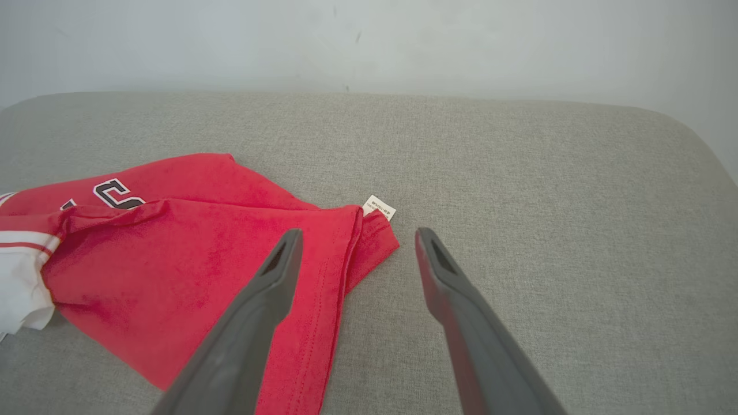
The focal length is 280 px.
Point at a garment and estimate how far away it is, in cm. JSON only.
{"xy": [162, 234], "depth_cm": 23.5}
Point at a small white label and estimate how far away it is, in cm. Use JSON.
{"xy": [375, 203], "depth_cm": 24.6}
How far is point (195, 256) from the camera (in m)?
0.22
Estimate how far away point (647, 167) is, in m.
0.28
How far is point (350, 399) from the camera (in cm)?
18.0
